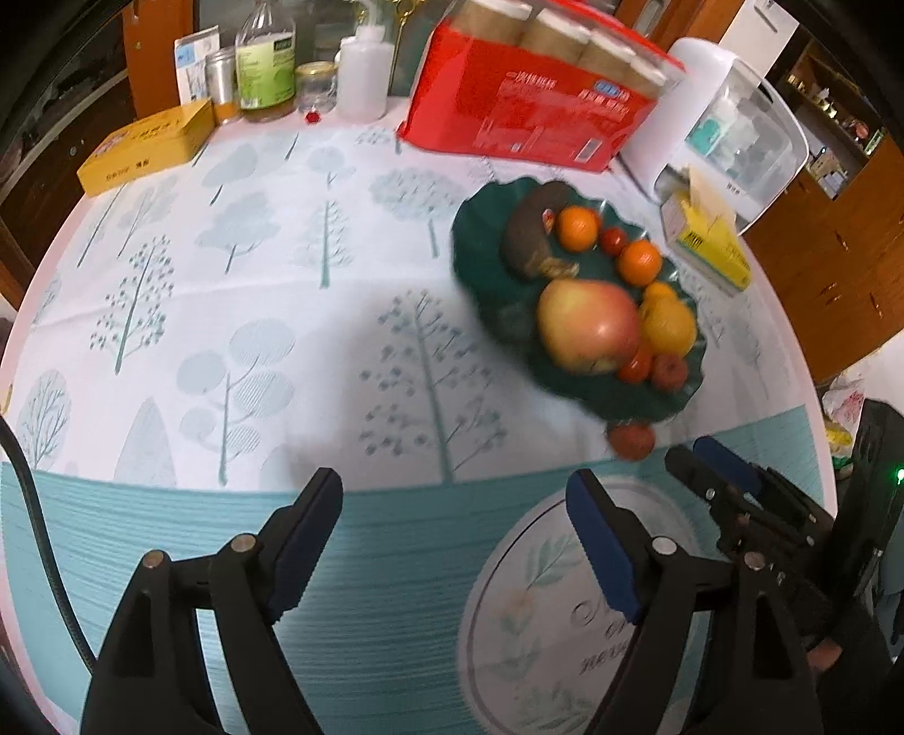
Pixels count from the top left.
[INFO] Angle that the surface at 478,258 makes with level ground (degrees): 26
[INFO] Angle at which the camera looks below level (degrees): 61
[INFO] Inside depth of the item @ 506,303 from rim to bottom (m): 0.02
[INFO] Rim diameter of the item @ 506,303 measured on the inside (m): 0.22
